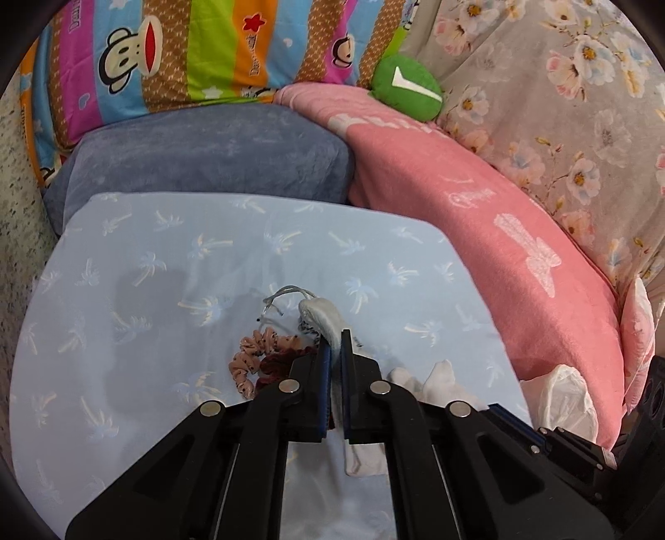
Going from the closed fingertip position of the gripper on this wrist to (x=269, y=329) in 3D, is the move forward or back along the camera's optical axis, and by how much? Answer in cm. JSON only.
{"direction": "forward", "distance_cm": 9.2}

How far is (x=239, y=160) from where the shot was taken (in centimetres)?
46.3

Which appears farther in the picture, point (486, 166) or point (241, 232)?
point (486, 166)

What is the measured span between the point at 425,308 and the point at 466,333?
0.239 ft

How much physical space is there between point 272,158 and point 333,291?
380 millimetres

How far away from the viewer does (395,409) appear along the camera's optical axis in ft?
0.217

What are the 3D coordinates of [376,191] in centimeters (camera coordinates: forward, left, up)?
(62.2, -9.6, 20.4)

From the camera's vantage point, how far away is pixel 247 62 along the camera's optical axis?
550mm

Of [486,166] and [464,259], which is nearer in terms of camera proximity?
[464,259]

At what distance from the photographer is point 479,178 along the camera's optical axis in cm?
66.9

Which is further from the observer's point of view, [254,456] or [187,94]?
[187,94]

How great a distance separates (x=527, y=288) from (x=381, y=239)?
308 mm

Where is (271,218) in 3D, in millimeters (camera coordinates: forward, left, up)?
(340, 93, 73)

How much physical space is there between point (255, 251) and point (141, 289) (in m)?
0.145

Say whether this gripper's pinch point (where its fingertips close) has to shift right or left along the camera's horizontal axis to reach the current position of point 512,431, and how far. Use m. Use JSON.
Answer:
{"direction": "right", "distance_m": 0.099}

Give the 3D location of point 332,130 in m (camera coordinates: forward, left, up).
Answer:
(0.653, 0.017, 0.403)

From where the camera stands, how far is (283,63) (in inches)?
24.90

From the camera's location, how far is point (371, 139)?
0.590 meters

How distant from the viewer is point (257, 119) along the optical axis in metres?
0.619

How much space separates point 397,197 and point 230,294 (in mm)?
453

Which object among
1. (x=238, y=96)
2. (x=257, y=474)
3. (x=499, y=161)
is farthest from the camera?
(x=499, y=161)

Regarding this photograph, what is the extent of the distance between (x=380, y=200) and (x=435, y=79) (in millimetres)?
871

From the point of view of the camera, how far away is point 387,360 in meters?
0.256

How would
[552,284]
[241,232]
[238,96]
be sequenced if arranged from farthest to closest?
[238,96] > [552,284] > [241,232]

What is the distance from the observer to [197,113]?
0.558 meters

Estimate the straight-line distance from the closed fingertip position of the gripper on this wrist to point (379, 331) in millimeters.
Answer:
156

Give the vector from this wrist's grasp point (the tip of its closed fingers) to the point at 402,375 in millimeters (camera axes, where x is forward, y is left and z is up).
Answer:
(111, -66, -72)
